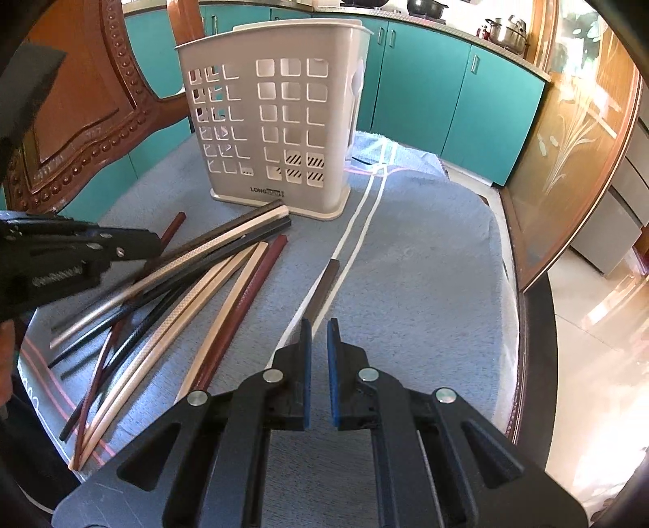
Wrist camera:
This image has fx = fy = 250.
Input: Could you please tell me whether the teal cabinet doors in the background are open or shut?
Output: They are shut.
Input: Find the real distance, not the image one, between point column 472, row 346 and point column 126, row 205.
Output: 33.0 centimetres
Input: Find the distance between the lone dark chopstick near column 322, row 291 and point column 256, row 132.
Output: 12.6 centimetres
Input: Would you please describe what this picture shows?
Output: A robot gripper reaches over a table covered with a blue-grey cloth, where light and dark chopsticks lie in a loose pile near a beige plastic basket, with teal kitchen cabinets behind.
